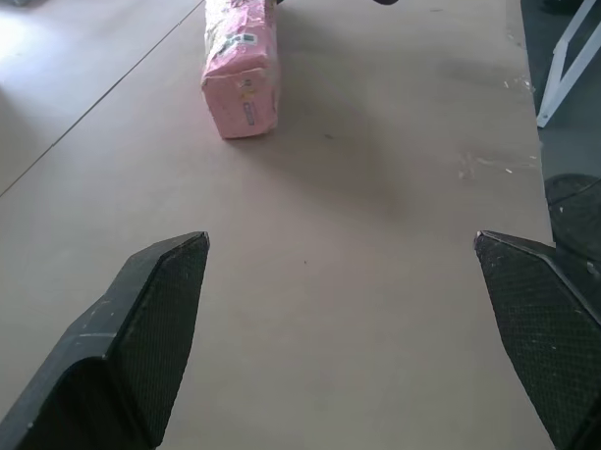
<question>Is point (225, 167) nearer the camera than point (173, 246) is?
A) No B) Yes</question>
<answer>A</answer>
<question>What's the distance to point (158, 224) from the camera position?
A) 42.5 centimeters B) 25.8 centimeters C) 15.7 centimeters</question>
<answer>B</answer>
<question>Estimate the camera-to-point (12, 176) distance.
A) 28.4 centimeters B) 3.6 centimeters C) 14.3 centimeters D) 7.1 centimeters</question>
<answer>A</answer>
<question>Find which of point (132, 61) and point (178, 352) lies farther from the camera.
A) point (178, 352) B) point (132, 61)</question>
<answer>B</answer>
